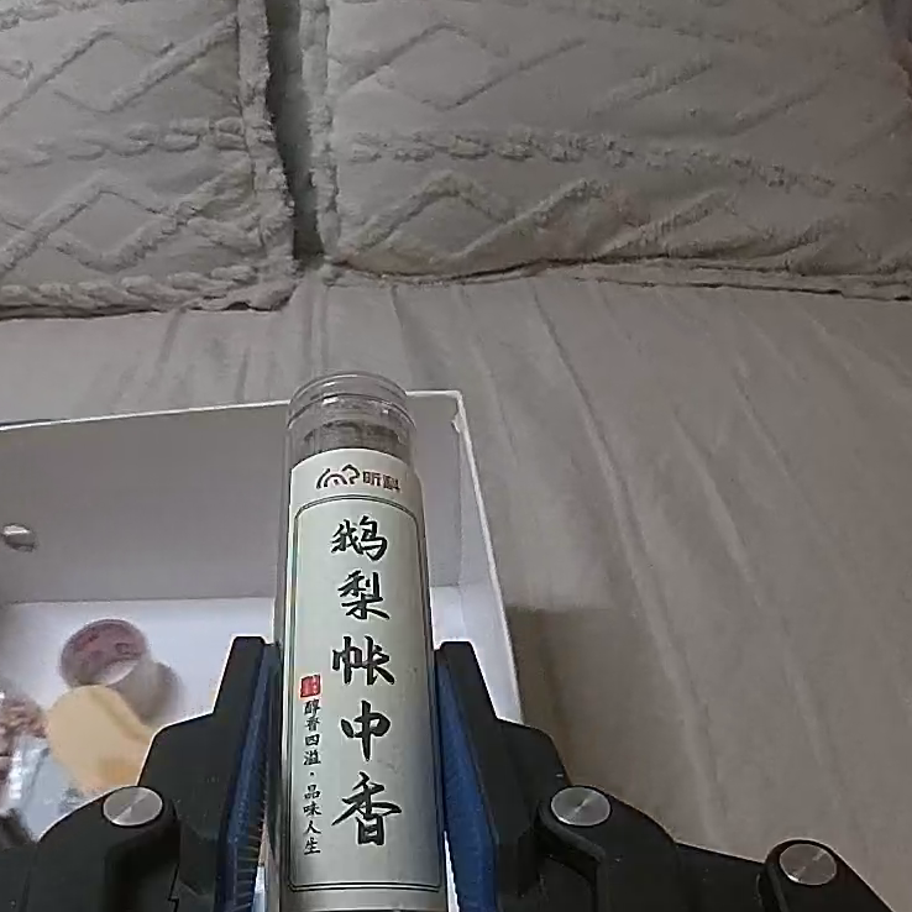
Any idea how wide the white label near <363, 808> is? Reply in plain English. Something like 2.0 centimetres.
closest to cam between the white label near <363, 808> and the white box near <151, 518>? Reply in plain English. The white label is in front.
